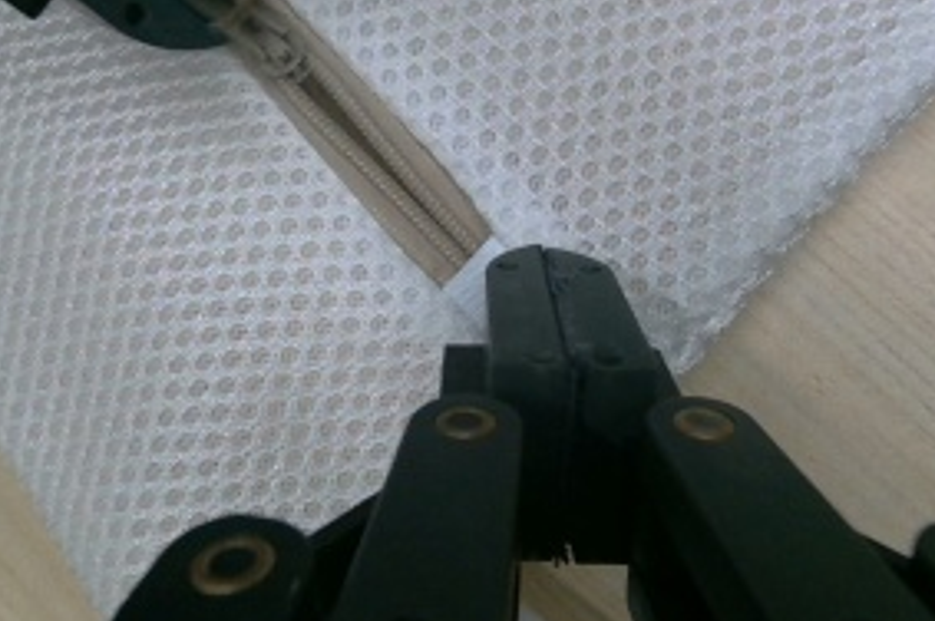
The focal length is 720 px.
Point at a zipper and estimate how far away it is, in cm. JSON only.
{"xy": [361, 140], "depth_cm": 11.5}
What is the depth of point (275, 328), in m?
0.115
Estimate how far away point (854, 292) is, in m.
0.106
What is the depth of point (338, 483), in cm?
11.2
